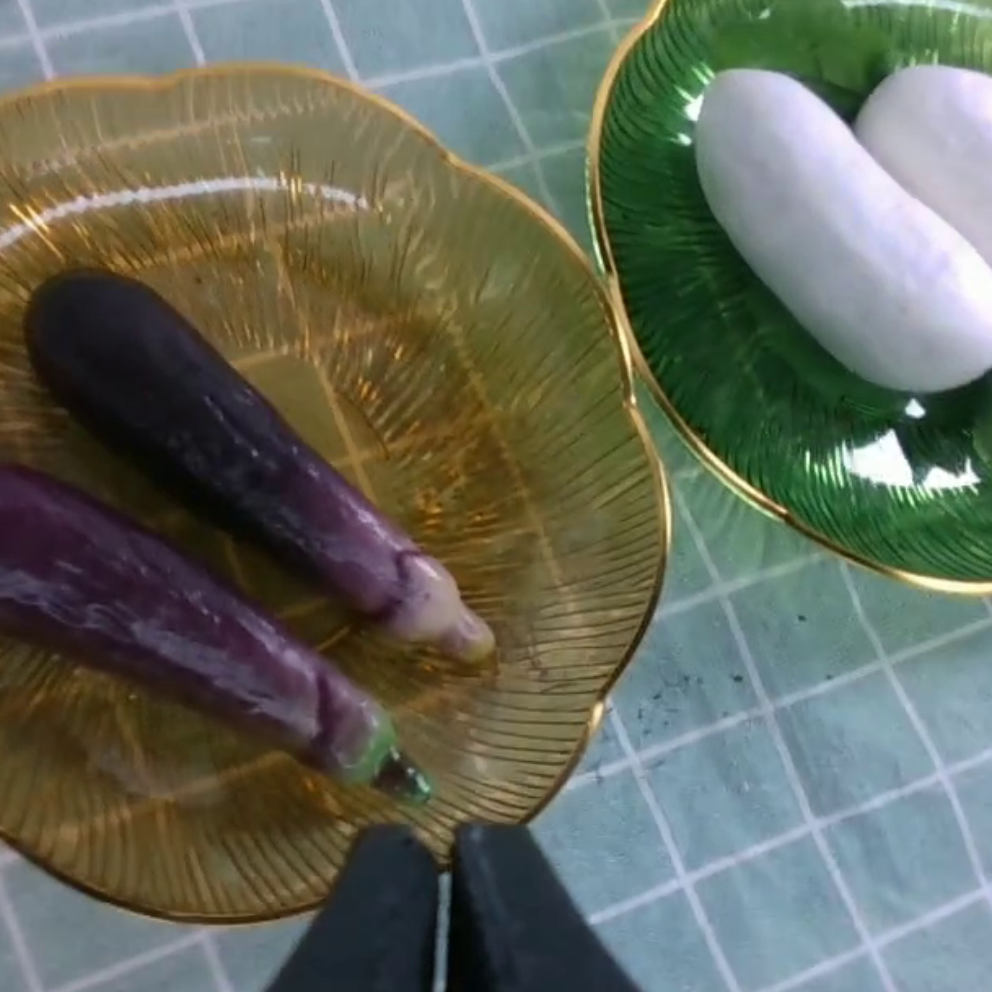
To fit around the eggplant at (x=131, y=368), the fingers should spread 3 centimeters.
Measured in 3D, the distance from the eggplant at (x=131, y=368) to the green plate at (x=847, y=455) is 24 centimeters.
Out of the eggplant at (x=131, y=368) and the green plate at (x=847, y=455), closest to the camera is the eggplant.
